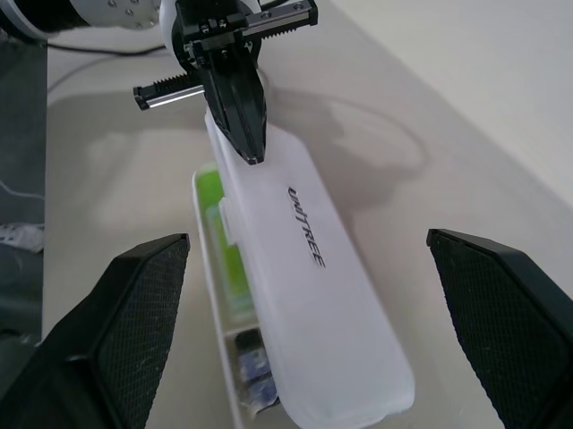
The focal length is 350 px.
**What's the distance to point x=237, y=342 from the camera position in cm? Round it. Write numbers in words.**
Twenty centimetres.

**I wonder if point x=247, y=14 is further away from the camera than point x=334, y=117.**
No.

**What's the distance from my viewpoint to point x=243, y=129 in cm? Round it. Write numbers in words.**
Twenty centimetres.

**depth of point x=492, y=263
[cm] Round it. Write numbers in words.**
Seven centimetres.

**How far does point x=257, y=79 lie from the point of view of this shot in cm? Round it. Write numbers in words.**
Twenty-one centimetres.

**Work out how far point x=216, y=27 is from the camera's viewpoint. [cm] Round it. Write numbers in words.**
Nineteen centimetres.

